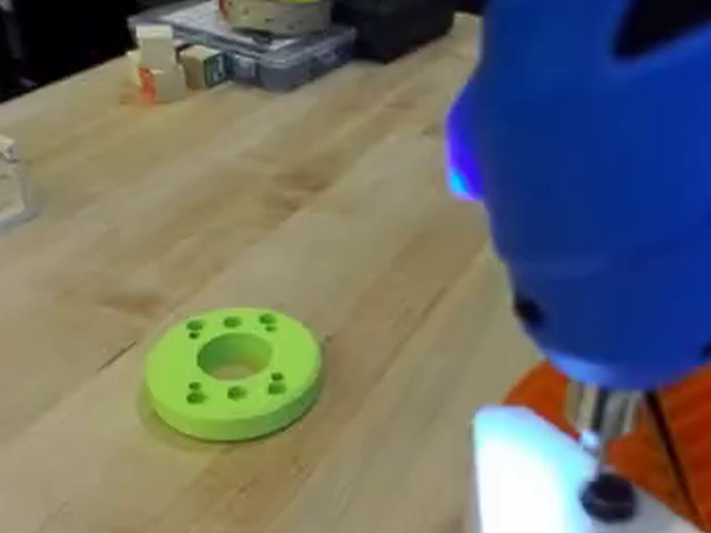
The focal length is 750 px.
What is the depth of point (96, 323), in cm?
43.2
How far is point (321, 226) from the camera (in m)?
0.536
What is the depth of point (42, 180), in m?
0.556
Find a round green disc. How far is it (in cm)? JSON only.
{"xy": [232, 377], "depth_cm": 40.1}
